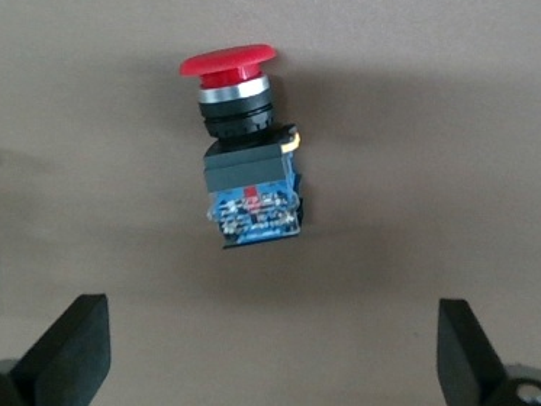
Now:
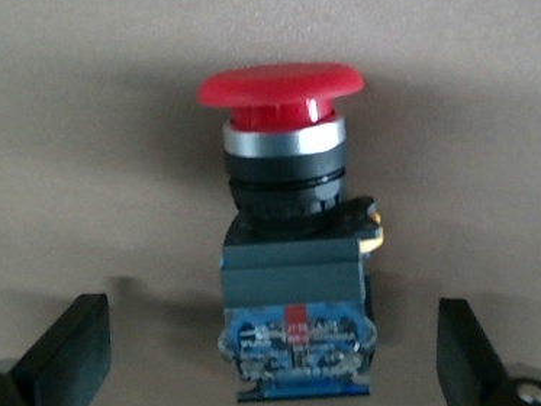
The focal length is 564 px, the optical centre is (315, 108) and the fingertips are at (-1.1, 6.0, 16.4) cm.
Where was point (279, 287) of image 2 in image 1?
[238, 176]
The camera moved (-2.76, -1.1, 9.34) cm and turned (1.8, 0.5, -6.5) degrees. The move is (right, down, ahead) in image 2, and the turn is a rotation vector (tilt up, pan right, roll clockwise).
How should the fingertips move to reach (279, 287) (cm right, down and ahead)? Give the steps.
Same point in image 1: (238, 176)
Lens distortion: small
Without the rotation = (238, 176) rotated by (-1.8, -0.5, 6.5) degrees = (224, 185)
Parallax in y = 185 − 287 = -102 px
Pixels from centre = 185 − 108 = 77 px
Depth = (focal length × move down − pixels from centre × move ahead) / parallax = (564 × (-1.1) − 77 × 9.34) / (-102) = (-620.4 − 719.18) / (-102) = -1339.58 / (-102) = 13.1 cm
Right of the camera = (x − centre x) × depth / focal length = (279 − 315) × 13.1 / 564 = -0.8 cm
Down from the camera = (y − centre y) × depth / focal length = (287 − 108) × 13.1 / 564 = 4.2 cm
From the fingertips = (right, down, depth) − fingertips = (-0.8, 4.2, 13.1) − (-1.1, 6.0, 16.4) = (0.3, -1.8, -3.3) cm
Is that point where the fingertips would close? no
